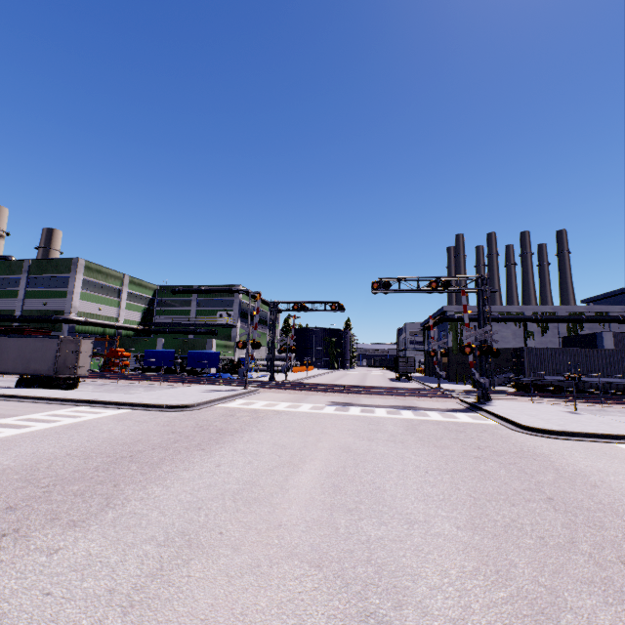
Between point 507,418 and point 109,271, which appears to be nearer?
point 507,418

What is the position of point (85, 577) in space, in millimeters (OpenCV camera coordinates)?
(-2766, 3230, 3807)

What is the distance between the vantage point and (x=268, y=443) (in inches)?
395

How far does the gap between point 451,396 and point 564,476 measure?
52.5ft

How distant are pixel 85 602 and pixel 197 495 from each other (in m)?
2.75

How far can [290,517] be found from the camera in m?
5.43

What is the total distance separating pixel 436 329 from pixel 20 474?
55.1 metres

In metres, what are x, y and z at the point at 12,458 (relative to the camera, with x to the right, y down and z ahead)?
(-7.59, 3.69, 7.90)

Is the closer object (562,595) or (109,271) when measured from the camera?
(562,595)

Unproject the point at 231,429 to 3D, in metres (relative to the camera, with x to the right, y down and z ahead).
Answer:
(-3.07, 4.44, 11.90)

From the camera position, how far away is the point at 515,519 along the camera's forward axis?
5.62 metres

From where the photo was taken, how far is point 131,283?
2015 inches

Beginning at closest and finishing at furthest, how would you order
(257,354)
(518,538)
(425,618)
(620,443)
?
(425,618) → (518,538) → (620,443) → (257,354)

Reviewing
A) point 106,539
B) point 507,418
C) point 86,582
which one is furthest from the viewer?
point 507,418

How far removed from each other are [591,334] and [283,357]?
48.0 metres

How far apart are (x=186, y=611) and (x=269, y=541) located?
5.00 ft

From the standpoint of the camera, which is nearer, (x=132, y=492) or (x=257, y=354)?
(x=132, y=492)

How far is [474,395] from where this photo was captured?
982 inches

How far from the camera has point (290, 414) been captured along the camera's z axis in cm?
1545

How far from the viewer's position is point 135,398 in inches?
677

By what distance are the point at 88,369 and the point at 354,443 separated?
22.8 m

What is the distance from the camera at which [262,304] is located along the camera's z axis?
6588cm

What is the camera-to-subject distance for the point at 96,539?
459cm
